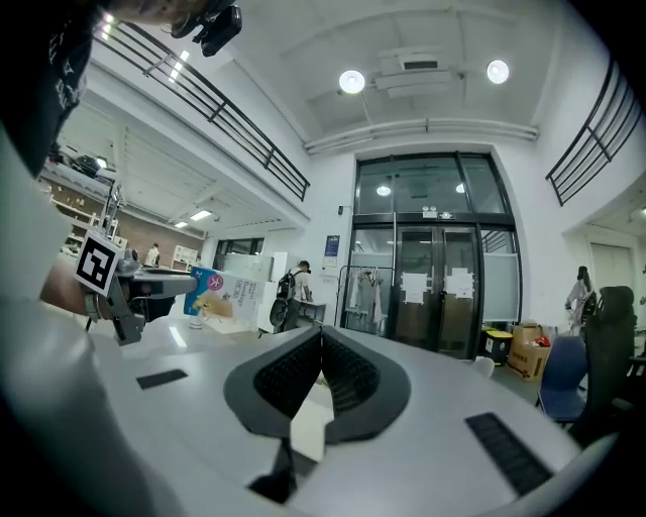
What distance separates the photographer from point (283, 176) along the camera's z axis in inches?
117.30

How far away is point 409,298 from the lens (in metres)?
2.414

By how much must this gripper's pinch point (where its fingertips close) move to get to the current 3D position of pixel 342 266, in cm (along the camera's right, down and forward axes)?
(34.9, 18.2, 272.2)

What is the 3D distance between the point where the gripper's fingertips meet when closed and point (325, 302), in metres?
2.815

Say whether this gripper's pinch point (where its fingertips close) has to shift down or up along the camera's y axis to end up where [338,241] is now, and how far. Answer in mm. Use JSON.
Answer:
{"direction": "up", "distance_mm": 281}

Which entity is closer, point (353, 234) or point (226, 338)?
point (226, 338)

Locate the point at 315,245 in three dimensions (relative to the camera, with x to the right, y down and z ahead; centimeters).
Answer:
(-18.5, -15.9, 319.6)

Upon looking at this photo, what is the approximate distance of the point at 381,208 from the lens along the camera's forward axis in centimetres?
308.1

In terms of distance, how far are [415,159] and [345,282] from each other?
3290mm

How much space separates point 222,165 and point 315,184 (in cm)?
235.8

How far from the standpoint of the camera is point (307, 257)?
321.4cm

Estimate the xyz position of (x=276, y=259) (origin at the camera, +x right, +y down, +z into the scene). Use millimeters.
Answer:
(-1026, 118, 3178)

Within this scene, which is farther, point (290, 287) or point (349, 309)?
point (349, 309)

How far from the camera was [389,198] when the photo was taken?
10.022 feet

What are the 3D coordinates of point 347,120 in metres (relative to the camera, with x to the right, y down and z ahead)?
(0.635, -3.601, 3.367)

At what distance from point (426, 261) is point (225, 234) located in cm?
566.0

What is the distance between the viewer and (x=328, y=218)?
3.230 m

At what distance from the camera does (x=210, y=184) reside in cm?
236.6

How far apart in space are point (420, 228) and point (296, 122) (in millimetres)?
3697

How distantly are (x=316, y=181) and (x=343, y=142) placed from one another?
1.175 metres

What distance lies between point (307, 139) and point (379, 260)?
11.650 ft

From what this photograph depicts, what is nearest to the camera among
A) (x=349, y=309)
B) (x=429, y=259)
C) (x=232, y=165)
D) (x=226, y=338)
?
(x=226, y=338)

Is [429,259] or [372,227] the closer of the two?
[429,259]

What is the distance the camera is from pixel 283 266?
3.032 m

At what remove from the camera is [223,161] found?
1667 millimetres

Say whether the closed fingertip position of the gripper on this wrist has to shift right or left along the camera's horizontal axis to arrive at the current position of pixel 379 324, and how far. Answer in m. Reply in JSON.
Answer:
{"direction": "right", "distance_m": 0.992}

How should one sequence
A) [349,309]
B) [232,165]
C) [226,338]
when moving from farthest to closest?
[349,309] > [232,165] > [226,338]
